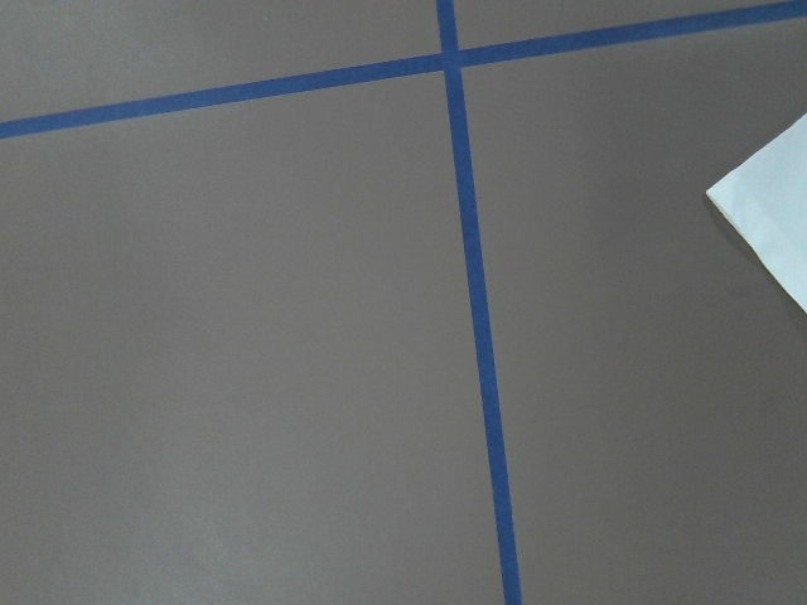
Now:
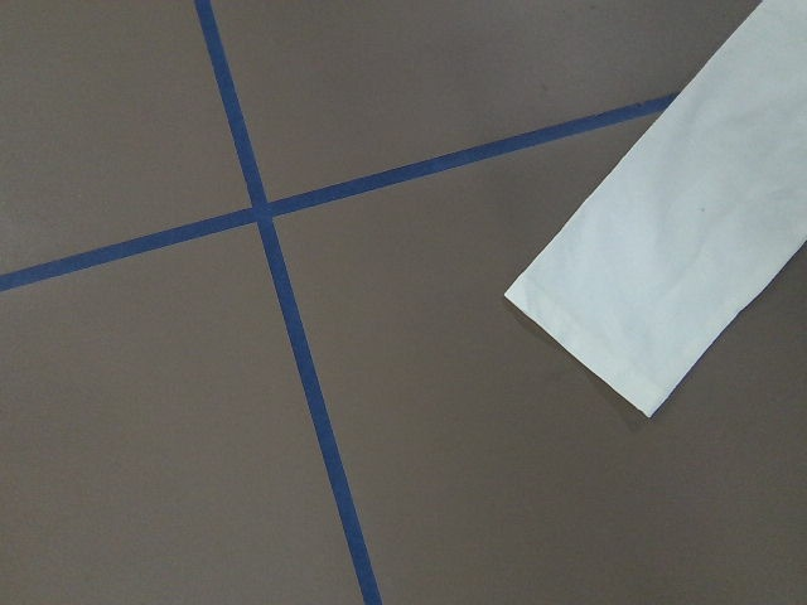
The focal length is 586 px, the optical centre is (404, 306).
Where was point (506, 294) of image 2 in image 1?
[708, 191]
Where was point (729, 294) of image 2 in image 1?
out of view
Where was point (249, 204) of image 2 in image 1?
[439, 50]
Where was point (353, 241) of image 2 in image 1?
[546, 106]
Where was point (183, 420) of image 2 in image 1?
[341, 268]
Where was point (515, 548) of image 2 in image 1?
[658, 460]
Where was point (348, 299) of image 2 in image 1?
[529, 170]
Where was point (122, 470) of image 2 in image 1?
[278, 307]
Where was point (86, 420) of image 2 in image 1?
[248, 252]
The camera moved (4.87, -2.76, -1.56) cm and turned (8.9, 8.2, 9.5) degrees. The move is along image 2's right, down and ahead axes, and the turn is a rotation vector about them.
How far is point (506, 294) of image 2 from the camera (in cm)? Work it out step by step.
In image 1: (708, 191)
Lens distortion: small
With the camera's turn undone = (708, 191) rotated by (-8.9, -8.2, -9.5) degrees = (589, 249)
Parallax in x = 589 - 506 = 83 px
Pixels from centre = 589 - 404 = 185 px
Depth = (focal length * move right - pixels from centre * move ahead) / parallax = (586 * 4.87 - 185 * (-1.56)) / 83 = (2853.82 - (-288.6)) / 83 = 3142.42 / 83 = 37.9 cm
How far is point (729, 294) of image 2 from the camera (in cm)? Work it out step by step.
In image 1: out of view, so can't triangulate
Depth by eye ≈ 37.8 cm
